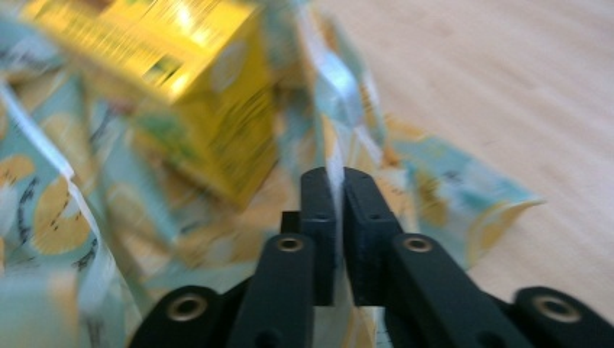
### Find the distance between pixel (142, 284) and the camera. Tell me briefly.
It's 16.1 cm away.

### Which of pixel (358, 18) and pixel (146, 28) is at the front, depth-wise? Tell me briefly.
pixel (146, 28)

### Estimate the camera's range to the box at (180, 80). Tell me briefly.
I'd say 8.8 cm.

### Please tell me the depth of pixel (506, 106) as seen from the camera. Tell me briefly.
It's 21.1 cm away.

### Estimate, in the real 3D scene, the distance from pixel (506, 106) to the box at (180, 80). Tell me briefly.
Somewhere around 21.2 cm.

